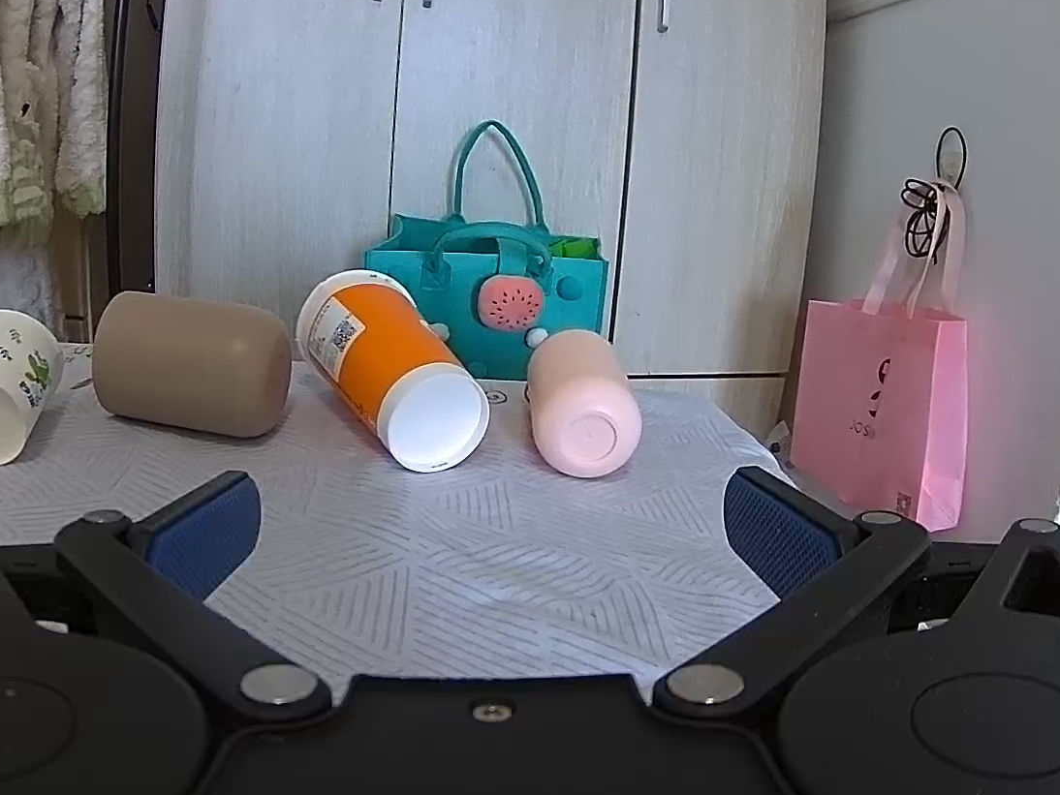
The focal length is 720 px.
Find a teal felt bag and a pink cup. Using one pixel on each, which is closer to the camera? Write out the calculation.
Teal felt bag: pixel (491, 278), depth ≈ 85.3 cm
Pink cup: pixel (583, 404), depth ≈ 37.3 cm
Compare the depths: 37.3 < 85.3
Closer: pink cup
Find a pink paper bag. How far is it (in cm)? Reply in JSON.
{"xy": [884, 404], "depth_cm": 81.4}
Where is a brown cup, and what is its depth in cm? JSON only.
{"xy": [196, 365], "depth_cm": 36.5}
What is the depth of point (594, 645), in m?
0.24
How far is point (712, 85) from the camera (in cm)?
105.4
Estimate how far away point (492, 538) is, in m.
0.32
